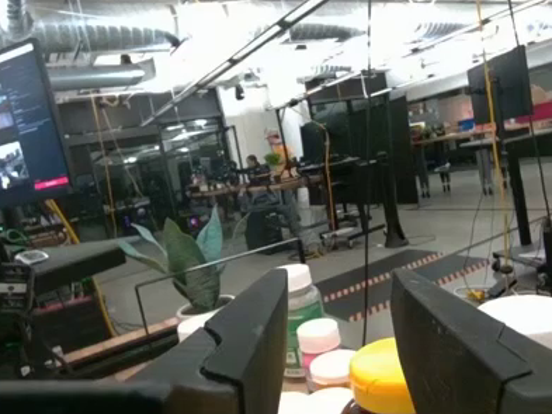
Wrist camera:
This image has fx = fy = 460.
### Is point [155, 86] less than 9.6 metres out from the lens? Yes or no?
Yes

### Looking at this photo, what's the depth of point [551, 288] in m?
1.93

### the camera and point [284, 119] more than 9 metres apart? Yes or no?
No

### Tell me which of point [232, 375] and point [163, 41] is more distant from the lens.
point [163, 41]

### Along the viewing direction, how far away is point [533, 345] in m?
0.06

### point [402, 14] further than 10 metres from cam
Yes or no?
No

